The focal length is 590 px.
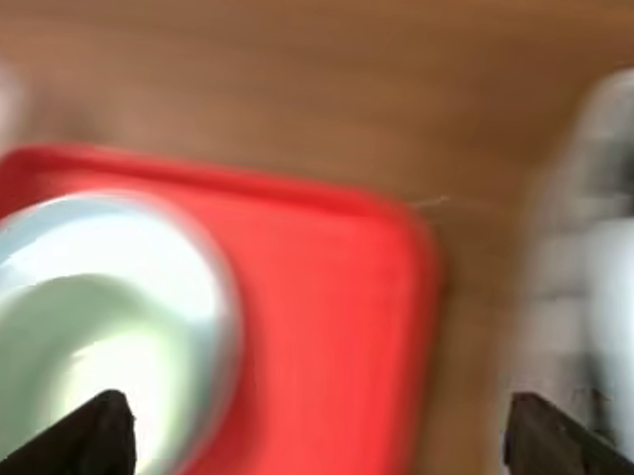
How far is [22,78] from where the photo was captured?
42.4cm

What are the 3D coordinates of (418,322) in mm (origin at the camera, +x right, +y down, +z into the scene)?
(55, 46, 323)

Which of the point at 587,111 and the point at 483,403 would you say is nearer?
the point at 483,403

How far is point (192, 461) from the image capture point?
12.50 inches

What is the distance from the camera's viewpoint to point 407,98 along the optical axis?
37.1 centimetres

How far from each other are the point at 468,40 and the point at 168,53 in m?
0.21

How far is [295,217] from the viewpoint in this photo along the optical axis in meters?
0.35

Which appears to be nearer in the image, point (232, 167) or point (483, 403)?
point (483, 403)

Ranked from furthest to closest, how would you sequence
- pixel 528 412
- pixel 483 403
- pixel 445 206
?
pixel 445 206
pixel 483 403
pixel 528 412

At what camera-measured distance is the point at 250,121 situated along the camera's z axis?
38.2 cm

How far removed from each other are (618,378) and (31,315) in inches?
11.56

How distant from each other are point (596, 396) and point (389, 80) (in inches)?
8.89

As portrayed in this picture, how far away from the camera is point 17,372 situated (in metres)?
0.33

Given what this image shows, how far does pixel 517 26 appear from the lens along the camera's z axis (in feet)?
1.23

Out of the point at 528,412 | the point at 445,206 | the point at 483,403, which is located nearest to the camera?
the point at 528,412

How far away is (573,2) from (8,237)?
390 millimetres

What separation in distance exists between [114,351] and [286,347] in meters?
0.10

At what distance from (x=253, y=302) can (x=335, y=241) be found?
59mm

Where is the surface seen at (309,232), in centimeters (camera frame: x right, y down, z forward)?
(-0.4, -0.4, 34.9)

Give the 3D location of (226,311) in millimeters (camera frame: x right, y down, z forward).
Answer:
(-50, 41, 330)

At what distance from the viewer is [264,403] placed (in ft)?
1.06

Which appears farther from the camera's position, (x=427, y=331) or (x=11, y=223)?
(x=11, y=223)

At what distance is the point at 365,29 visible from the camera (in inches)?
15.45
